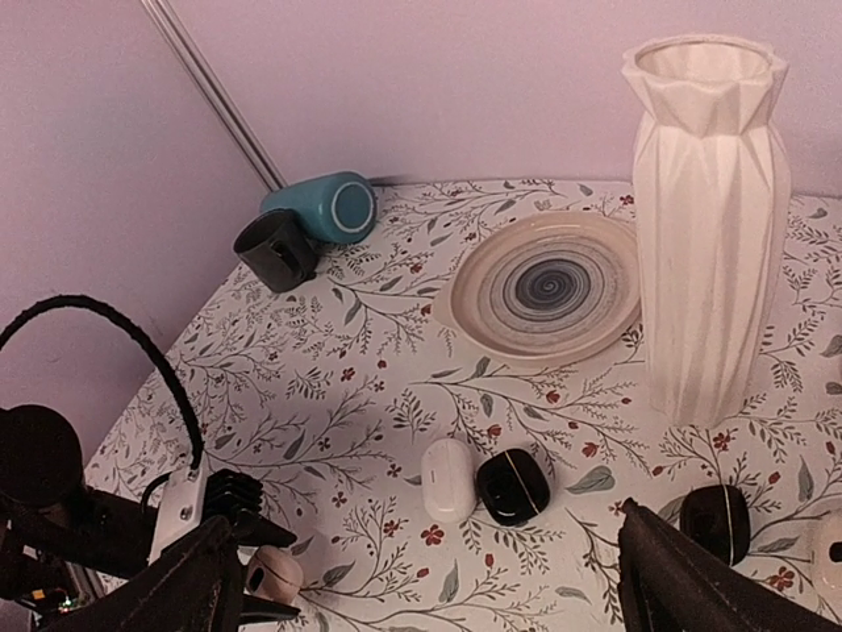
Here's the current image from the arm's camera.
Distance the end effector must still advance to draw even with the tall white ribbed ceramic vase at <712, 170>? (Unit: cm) About 8.7 cm.
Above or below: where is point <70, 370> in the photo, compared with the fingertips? Above.
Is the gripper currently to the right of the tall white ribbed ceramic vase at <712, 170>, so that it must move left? No.
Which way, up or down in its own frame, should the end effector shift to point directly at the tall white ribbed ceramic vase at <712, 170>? Up.
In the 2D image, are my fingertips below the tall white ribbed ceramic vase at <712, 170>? Yes.
